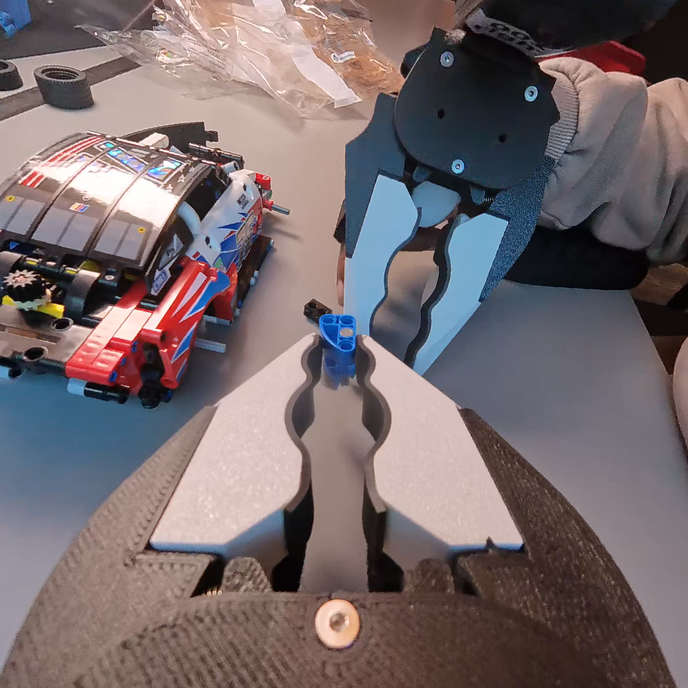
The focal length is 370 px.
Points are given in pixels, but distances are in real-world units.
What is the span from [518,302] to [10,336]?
1.028ft

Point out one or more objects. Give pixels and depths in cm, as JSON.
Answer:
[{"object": "partly built lego race car", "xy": [93, 262], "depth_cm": 16.5}, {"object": "plain grey table", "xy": [22, 480], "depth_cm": 14.6}]

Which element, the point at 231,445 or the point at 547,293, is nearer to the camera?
the point at 231,445

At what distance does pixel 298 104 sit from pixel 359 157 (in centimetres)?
35.8

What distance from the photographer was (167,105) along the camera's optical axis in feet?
1.393

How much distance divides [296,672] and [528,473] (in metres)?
0.058

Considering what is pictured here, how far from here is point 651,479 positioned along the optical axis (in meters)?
0.207

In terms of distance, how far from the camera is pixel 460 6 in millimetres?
166

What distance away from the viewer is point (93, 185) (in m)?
0.176

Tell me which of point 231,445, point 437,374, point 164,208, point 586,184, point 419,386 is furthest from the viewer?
point 586,184

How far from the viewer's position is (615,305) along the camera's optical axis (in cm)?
32.5

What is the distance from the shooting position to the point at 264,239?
282 millimetres

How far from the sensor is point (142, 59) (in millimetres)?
468

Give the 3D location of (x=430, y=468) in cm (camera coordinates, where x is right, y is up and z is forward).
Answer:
(1.8, -2.7, 7.7)

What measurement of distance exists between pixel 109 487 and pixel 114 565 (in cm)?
11.5

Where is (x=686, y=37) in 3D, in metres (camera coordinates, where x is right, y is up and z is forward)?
(0.816, 0.722, 0.950)

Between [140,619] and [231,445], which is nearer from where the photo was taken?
[140,619]

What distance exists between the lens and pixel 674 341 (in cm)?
32.1
